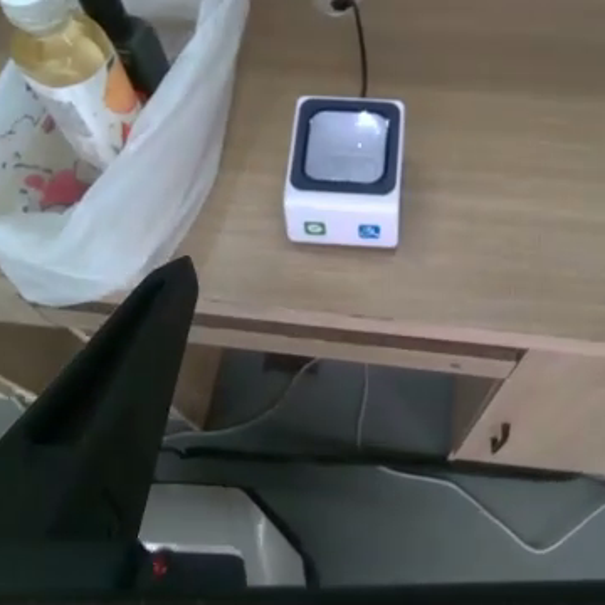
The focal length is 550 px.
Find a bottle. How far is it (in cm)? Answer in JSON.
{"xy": [63, 56], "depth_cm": 39.0}
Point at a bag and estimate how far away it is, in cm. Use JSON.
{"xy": [78, 232], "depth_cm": 37.9}
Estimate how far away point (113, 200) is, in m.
0.397
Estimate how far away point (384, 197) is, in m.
0.439
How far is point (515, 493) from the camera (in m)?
1.092
